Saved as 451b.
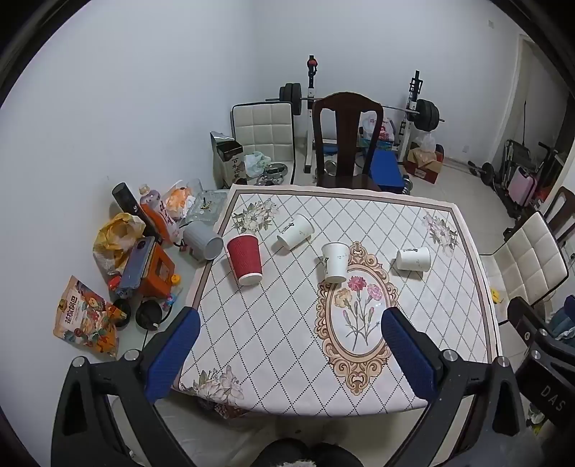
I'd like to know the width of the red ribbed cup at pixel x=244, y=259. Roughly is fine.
For the red ribbed cup at pixel x=244, y=259, the width is 3 inches.
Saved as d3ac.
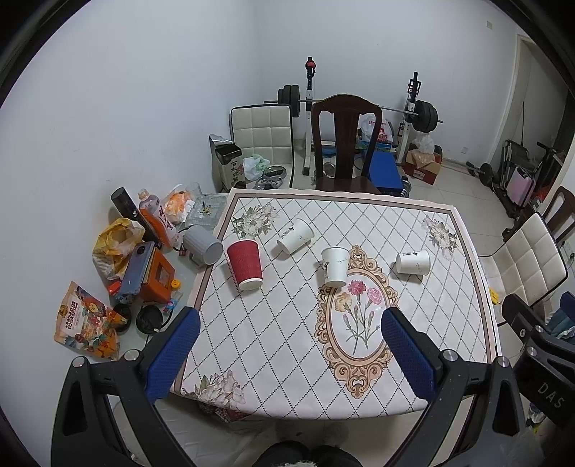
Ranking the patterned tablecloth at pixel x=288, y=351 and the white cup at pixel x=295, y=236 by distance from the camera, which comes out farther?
Of the patterned tablecloth at pixel x=288, y=351 and the white cup at pixel x=295, y=236, the more distant from the viewpoint is the white cup.
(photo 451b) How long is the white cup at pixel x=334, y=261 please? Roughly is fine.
In real life, the white cup at pixel x=334, y=261 is about 4 inches long.
